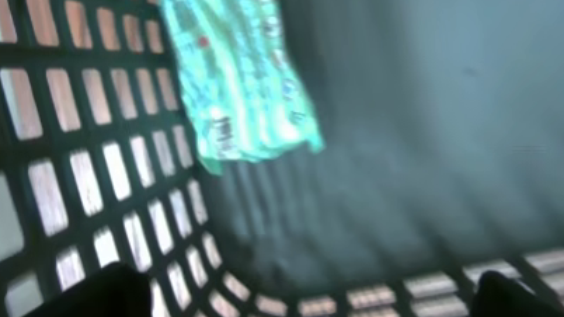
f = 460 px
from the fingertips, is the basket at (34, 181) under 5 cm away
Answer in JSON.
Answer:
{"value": false}
